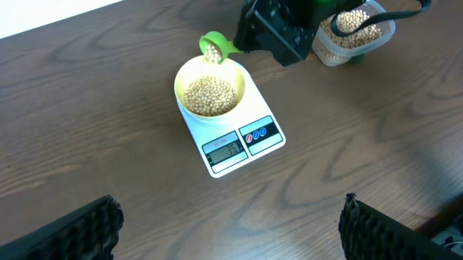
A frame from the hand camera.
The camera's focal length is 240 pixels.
Prompt: How far is the scale from where the picture was taken (cm)?
Response: 42.3 cm from the camera.

Prompt: For a 6.1 cm opening, is the scale narrow enough? Reply YES or NO.
Response: NO.

Prompt: Between the yellow bowl at (197, 68) and the scale at (235, 137), how far is it (cm)?
Response: Around 13.9 cm.

Prompt: Camera distance of the yellow bowl (cm)?
Response: It's about 41.4 cm away.

